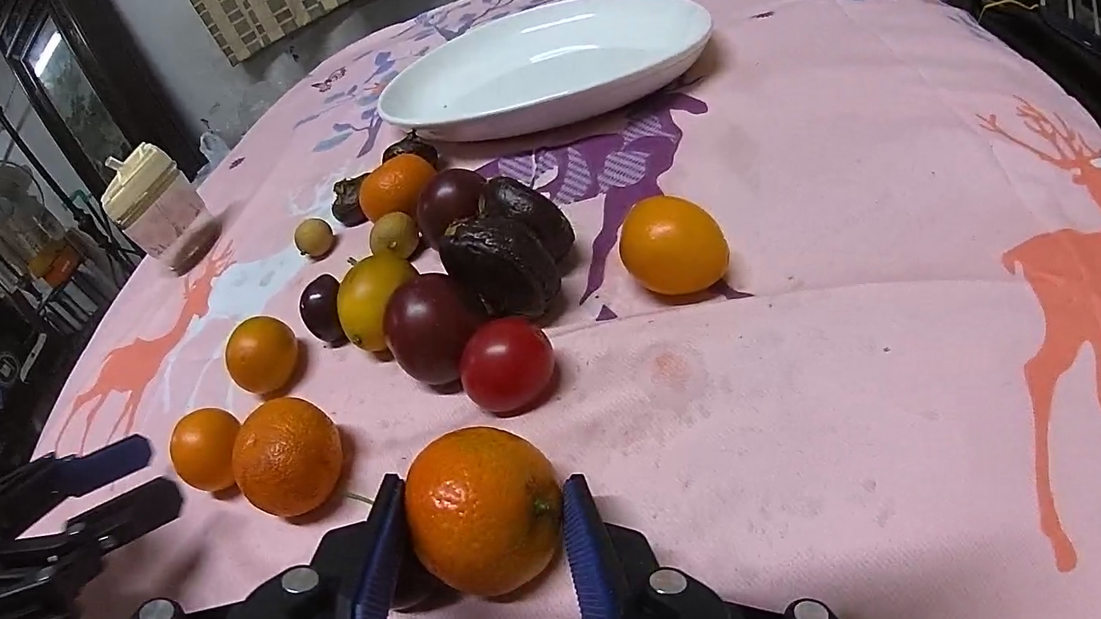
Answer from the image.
- the lidded jar or the red tomato nearer to camera
Return JSON.
- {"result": "red tomato"}
- Please tell me whether the lone yellow-orange fruit or the empty white oval dish is farther from the camera. Return JSON.
- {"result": "empty white oval dish"}
- Estimate the red tomato's real width, not how big it looks in the image. In cm, please. Return JSON.
- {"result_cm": 3.1}
- Compute the depth of the rough-skinned mandarin in camera coordinates. In cm, please. Return JSON.
- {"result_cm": 10.5}
